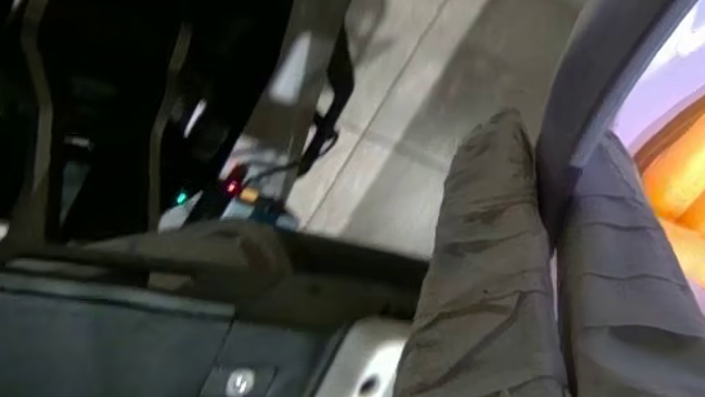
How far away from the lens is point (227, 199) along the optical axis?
93.6 centimetres

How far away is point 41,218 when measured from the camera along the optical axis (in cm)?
81.0

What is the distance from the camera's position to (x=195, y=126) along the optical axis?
917mm

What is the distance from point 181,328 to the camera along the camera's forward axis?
0.30 m

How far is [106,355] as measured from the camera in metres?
0.29

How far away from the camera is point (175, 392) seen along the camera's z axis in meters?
0.32

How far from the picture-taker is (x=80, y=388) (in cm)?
29.1

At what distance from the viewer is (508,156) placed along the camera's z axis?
11.5 centimetres
